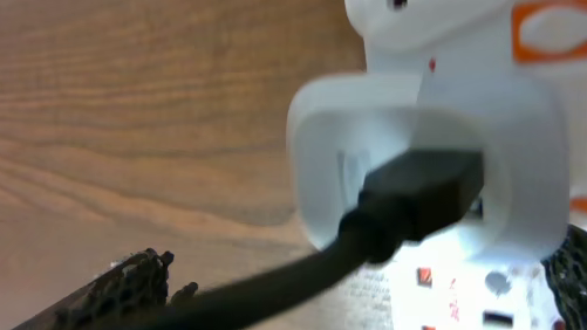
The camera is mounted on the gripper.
Q: Determine how far the end effector tips are from the white adapter located at column 369, row 116.
[A] 0.07 meters
[B] 0.04 meters
A: B
